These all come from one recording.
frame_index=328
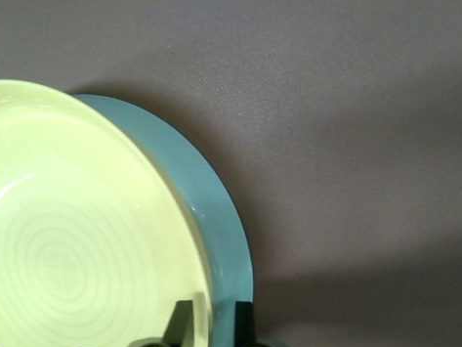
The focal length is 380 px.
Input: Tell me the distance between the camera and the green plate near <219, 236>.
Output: Roughly 164 mm.
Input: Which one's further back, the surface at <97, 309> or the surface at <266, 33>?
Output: The surface at <97, 309>, by depth.
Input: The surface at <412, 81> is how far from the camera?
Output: The depth is 141 mm.
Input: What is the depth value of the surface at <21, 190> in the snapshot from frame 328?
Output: 199 mm or so.
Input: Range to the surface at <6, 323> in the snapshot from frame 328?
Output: I'd say 222 mm.
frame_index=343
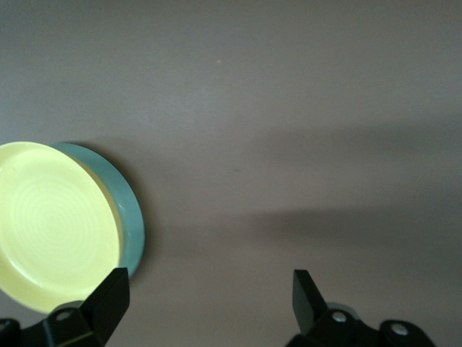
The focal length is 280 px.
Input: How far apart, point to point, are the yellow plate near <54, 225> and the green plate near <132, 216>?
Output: Roughly 94 mm in a straight line.
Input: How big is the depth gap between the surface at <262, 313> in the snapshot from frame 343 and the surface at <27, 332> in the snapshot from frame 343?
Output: Depth difference is 186 mm.
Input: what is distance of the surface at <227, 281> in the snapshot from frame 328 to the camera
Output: About 161 mm from the camera.
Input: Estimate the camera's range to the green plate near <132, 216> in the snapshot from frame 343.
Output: The green plate near <132, 216> in the snapshot from frame 343 sits about 281 mm away.
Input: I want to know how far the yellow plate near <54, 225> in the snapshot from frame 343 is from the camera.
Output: About 299 mm.
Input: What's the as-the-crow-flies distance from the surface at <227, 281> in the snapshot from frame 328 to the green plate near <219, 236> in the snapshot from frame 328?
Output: Close to 20 mm.
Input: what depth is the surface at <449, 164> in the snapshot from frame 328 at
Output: 141 mm.
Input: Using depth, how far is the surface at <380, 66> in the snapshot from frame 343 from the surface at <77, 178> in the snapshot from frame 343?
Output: Best guess: 295 mm.
